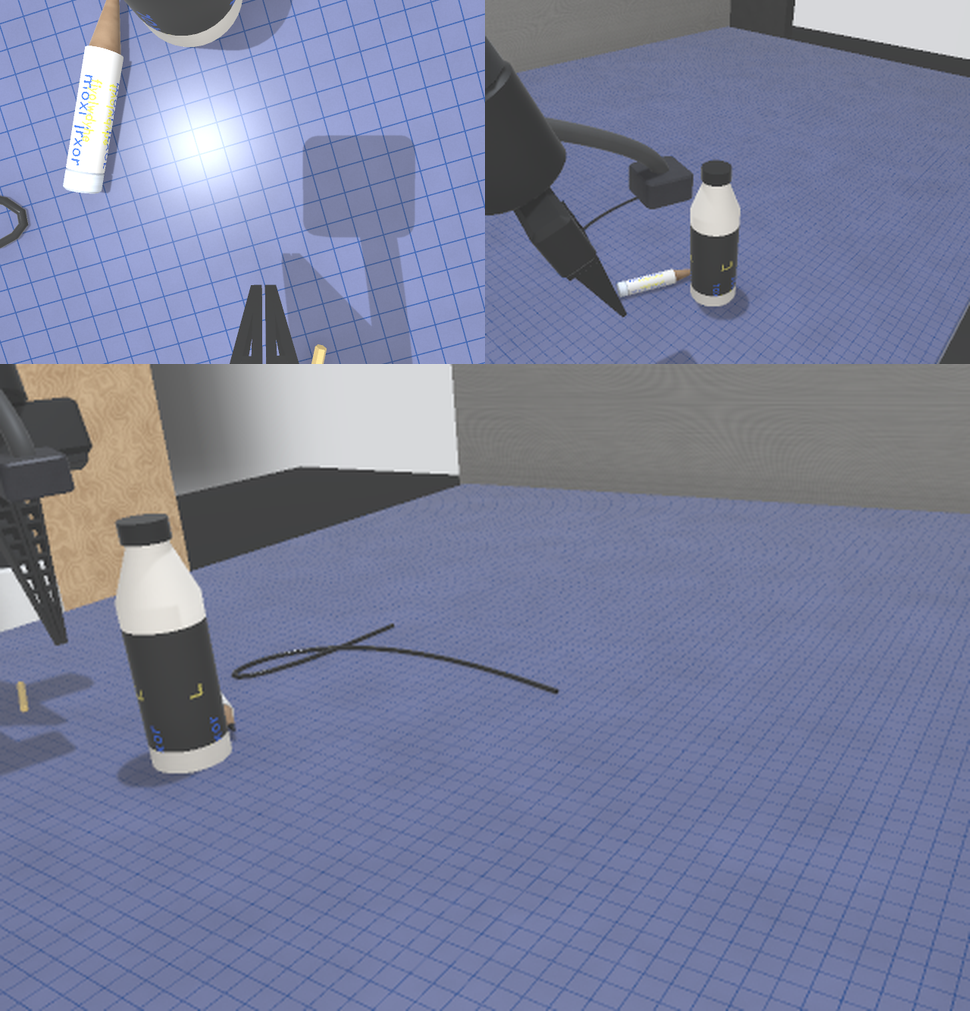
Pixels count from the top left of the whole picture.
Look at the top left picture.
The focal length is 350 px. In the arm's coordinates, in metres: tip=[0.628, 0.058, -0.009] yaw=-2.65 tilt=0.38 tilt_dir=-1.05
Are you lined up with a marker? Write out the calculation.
Marker: at (95, 105)
Spot straight below the gripper: (264, 245)
Error right in the picture ≈ -0.072 m
Error up in the picture ≈ 0.066 m
Picture right, in the arm's axes = (cos(yaw), sin(yaw)) = (cos(-2.65), sin(-2.65)) = (-0.882, -0.472)
Picture up, in the arm's axes = (-sin(yaw), cos(yaw)) = (0.472, -0.882)
Move = error right * picture right + error up * picture up = -0.072 * (-0.882, -0.472) + 0.066 * (0.472, -0.882) = (0.095, -0.024) m
Goal = tip + move = (0.628, 0.058) + (0.095, -0.024) = (0.723, 0.034) m
Length of the move = sqrt(0.095^2 + (-0.024)^2) = 0.098 m
Lined up (within 0.02 m)? 0.098 >= 0.02, so no
